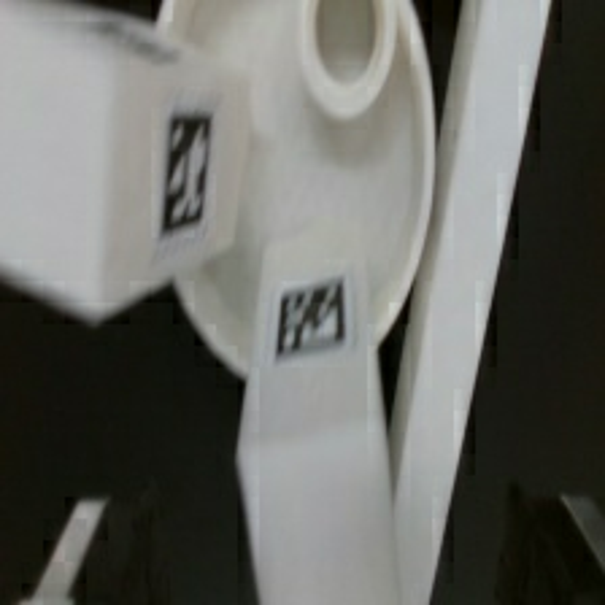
pixel <266, 330> range from camera: 126 millimeters
farthest of pixel <4, 114> and pixel <444, 552>: Pixel <444, 552>
depth reading for pixel <406, 33>: 139 millimeters
which farther pixel <538, 338> vs pixel <257, 336>: Pixel <538, 338>
camera range to pixel <257, 147>: 169 millimeters
